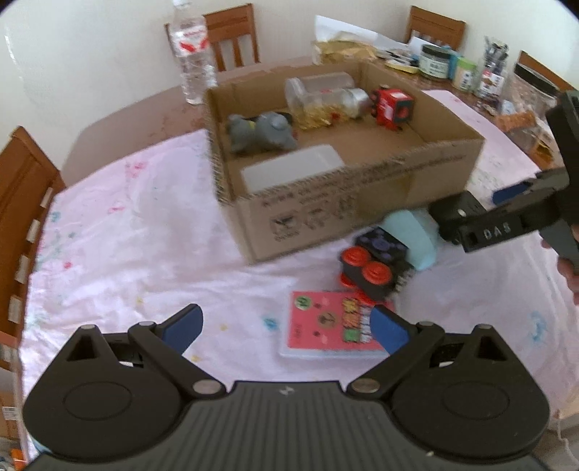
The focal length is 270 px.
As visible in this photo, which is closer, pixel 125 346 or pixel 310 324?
pixel 125 346

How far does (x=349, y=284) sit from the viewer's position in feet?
0.651

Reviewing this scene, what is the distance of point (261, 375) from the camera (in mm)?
172

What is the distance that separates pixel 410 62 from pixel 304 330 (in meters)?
0.662

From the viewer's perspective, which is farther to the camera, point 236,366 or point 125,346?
point 236,366

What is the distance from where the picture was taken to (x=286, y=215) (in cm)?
18.7

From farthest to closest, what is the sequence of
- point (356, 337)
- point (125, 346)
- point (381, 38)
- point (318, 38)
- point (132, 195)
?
1. point (381, 38)
2. point (318, 38)
3. point (132, 195)
4. point (356, 337)
5. point (125, 346)

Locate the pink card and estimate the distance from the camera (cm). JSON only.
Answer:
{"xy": [326, 330], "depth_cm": 17.9}

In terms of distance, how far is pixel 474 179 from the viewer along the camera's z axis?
263mm

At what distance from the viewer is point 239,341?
0.187m

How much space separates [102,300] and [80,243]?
0.103m

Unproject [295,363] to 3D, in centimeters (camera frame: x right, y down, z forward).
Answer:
(0.6, 8.3, 17.5)

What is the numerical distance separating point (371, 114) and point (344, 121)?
40 millimetres

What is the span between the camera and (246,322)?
0.196 meters

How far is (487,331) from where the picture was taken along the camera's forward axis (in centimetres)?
7.4

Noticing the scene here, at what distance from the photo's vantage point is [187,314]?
117mm

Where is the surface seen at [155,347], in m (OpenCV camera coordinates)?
(-0.042, 0.033, 0.075)

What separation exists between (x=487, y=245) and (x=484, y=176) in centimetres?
18.6
